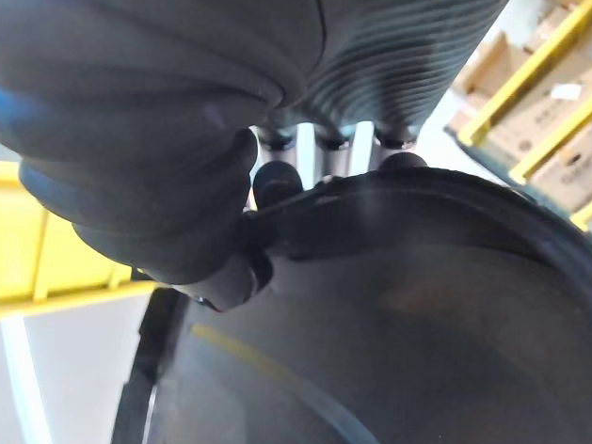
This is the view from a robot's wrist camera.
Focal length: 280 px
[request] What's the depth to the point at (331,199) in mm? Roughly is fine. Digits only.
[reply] 98
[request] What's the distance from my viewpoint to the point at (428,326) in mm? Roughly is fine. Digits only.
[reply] 95
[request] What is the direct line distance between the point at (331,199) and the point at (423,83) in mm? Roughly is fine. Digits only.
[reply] 41
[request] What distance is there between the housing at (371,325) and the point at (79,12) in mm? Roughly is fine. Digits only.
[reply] 105
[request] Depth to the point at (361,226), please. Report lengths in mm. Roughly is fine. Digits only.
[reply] 98
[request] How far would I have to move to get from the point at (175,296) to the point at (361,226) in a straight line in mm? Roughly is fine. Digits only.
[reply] 108
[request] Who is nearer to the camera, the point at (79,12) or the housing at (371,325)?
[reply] point at (79,12)
